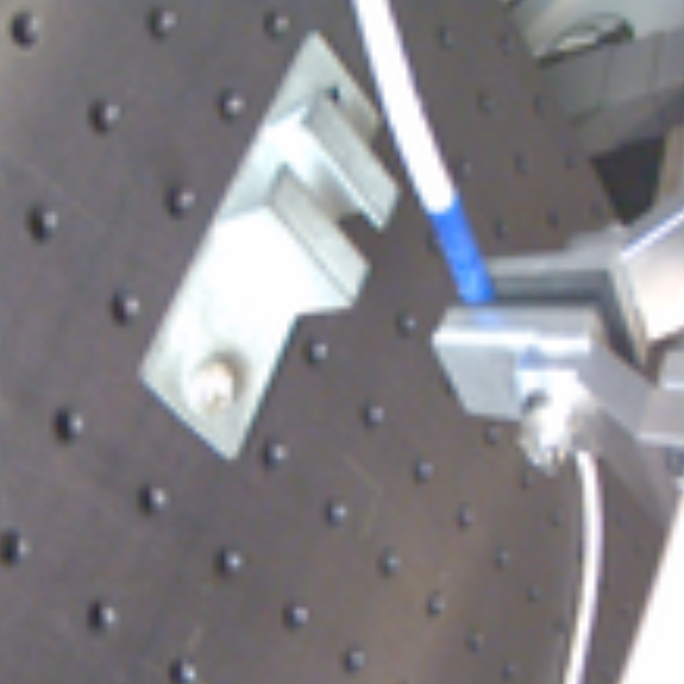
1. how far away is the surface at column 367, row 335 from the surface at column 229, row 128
2.4 in
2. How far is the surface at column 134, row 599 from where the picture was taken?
5.8 in
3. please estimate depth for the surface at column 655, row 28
38.9 in
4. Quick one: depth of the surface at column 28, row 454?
5.2 in
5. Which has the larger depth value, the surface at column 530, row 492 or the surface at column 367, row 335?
The surface at column 530, row 492
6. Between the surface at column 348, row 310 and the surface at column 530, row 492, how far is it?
3.9 in
